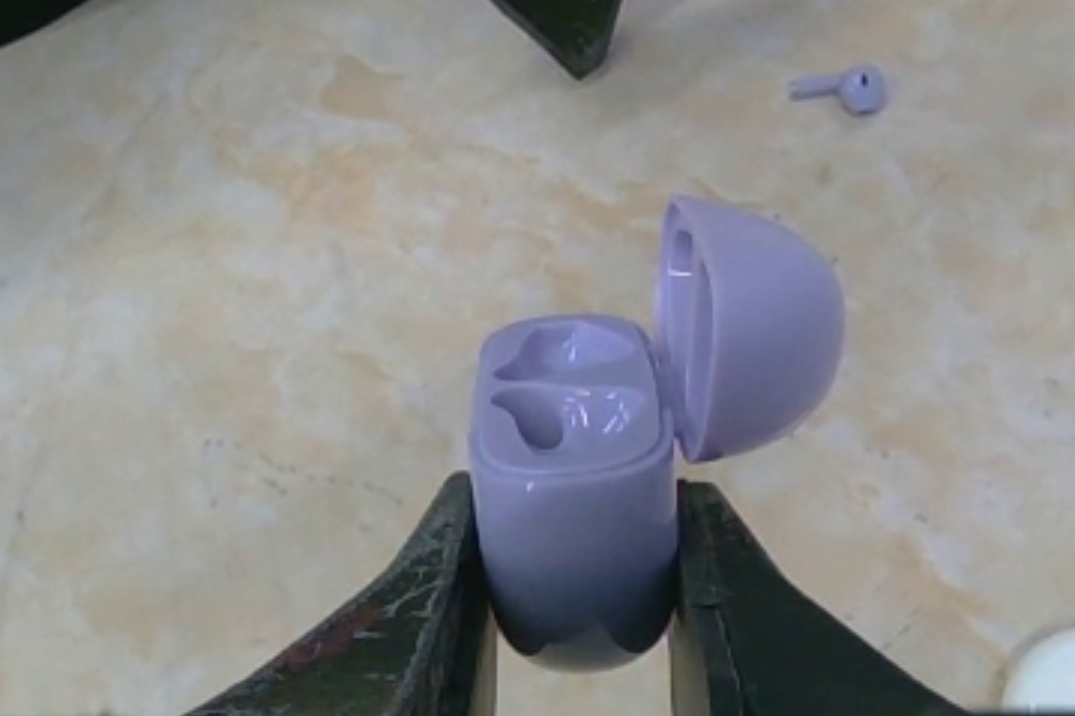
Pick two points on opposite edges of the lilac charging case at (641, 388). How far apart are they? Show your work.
Real size ≈ 4.7 cm
Opposite edges: (495, 602), (759, 217)
Apparent size = √((759 − 495)² + (602 − 217)²) = 467 px
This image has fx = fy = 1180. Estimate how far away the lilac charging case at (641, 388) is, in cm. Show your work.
Depth = focal length × real size / apparent size = 1180 × 4.7 / 467 = 11.9 cm
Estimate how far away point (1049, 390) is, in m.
0.343
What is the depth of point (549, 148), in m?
0.413
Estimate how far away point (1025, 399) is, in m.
0.343
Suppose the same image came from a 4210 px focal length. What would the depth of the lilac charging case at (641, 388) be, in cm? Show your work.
Depth = focal length × real size / apparent size = 4210 × 4.7 / 467 = 42.4 cm
